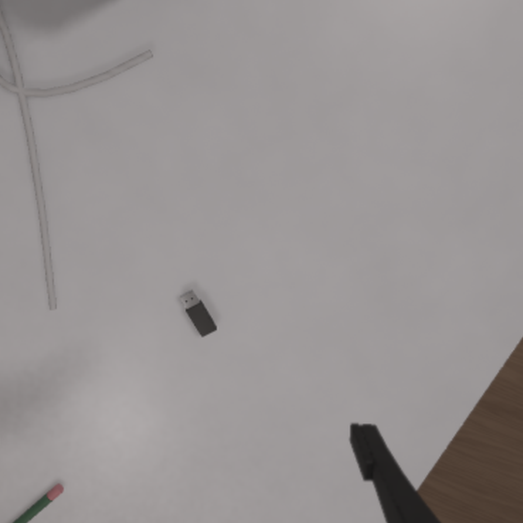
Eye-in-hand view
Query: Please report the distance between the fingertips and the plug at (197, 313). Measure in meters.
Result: About 0.294m from the plug at (197, 313).
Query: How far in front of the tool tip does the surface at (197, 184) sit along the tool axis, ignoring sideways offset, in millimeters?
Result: 287mm or so.
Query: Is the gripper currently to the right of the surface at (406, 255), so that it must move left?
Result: Nope
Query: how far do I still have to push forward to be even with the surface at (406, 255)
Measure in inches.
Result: Roughly 11.4in.
